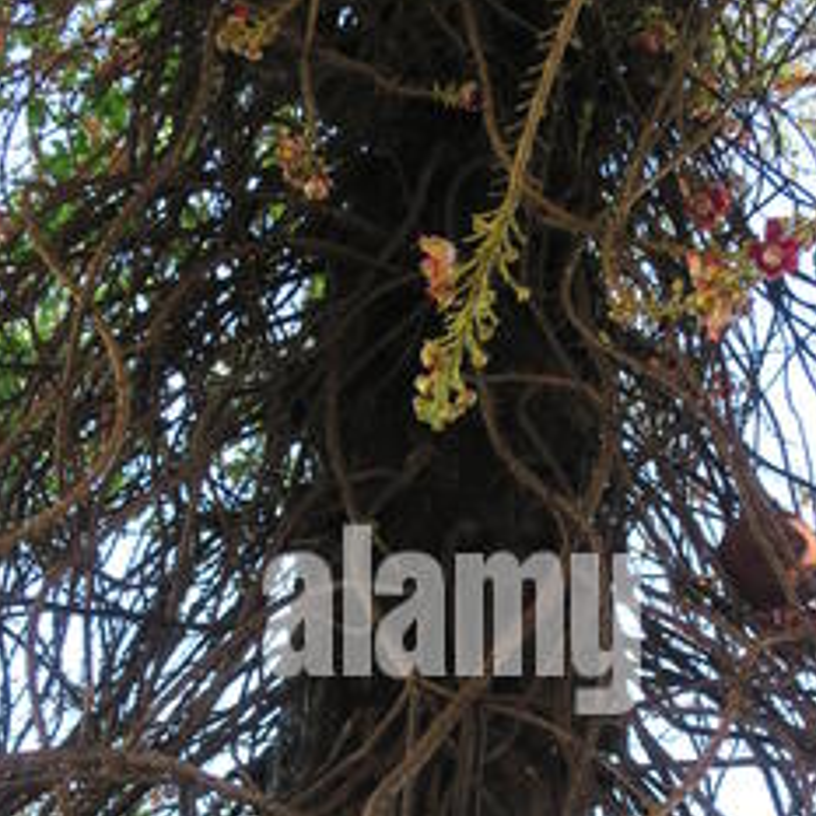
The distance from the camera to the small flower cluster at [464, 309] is 2.77 metres.
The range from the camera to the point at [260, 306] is 3.42 metres.
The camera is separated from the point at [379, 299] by 3.36 metres.
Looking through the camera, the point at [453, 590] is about 3.15 metres away.
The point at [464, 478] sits 3.25 metres from the camera.
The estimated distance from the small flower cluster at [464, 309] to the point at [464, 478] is 0.50 metres.
